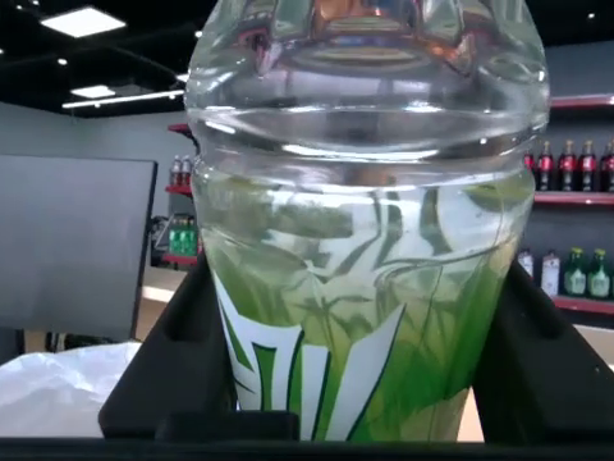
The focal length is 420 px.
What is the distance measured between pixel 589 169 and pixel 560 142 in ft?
0.516

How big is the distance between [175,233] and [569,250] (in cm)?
187.6

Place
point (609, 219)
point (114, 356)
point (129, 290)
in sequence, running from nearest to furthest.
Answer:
point (114, 356), point (129, 290), point (609, 219)

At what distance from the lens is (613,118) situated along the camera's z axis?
61.68 inches

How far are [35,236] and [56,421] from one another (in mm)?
362

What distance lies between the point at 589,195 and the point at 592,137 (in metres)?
0.255

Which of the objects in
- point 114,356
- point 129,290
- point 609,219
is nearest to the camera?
point 114,356

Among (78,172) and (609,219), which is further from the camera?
(609,219)

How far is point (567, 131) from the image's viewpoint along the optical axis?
1.636 m

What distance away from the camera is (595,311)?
1.494 meters

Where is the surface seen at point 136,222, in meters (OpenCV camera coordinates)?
(-0.259, -0.012, 0.649)

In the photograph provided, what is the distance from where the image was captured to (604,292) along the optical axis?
4.898ft

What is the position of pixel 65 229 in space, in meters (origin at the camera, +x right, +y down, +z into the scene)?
(-0.379, -0.001, 0.674)

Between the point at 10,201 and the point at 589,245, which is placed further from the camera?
the point at 589,245

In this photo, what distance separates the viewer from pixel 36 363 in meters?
0.402

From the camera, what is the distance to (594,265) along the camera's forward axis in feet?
5.112

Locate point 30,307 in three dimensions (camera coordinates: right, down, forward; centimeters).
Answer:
(-42.8, 12.0, 66.3)

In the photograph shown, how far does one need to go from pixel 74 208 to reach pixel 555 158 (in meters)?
1.651

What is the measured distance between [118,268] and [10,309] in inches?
7.60

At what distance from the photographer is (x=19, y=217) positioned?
2.284 feet

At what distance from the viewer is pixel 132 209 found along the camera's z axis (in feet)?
2.145

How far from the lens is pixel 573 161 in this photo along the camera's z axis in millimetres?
1574
